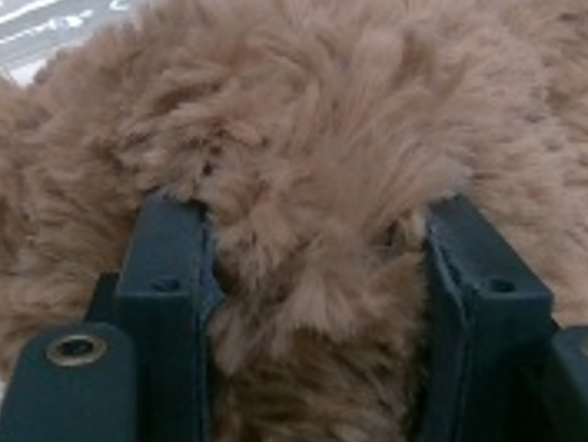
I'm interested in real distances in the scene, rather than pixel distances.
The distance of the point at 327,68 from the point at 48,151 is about 4.4 centimeters.
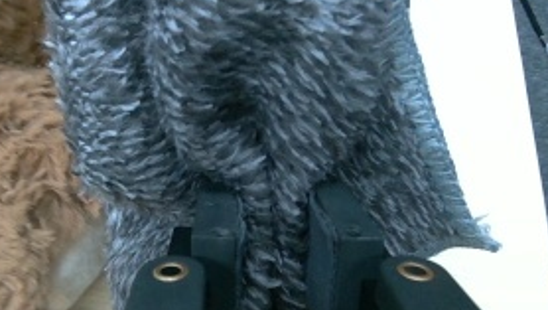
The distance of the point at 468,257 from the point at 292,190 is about 11.0 centimeters.
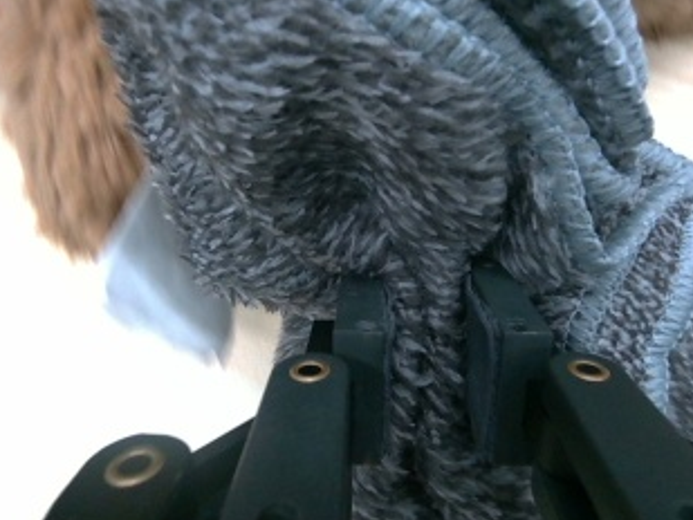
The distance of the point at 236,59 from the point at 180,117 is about 1.9 centimeters.
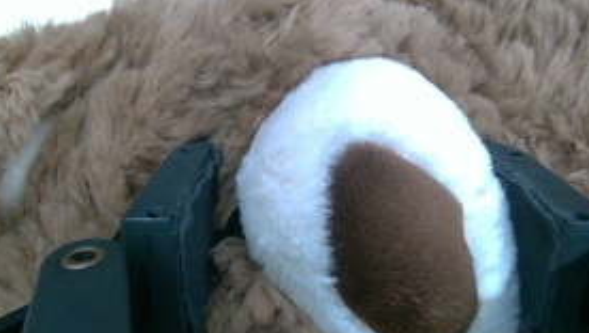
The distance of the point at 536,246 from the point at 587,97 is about 9.5 centimeters.
